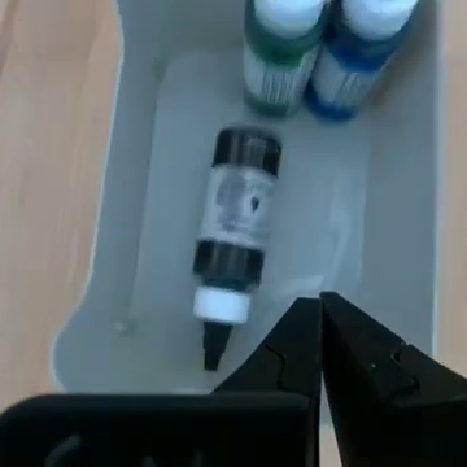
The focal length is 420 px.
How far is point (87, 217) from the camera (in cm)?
22.9
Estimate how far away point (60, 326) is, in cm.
22.0
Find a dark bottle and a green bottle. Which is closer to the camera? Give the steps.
Dark bottle: pixel (228, 261), depth ≈ 19.2 cm
Green bottle: pixel (283, 21), depth ≈ 14.9 cm
Depths: 14.9 < 19.2
Closer: green bottle
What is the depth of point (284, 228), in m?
0.23
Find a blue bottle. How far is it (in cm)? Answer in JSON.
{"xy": [367, 31], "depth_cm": 15.7}
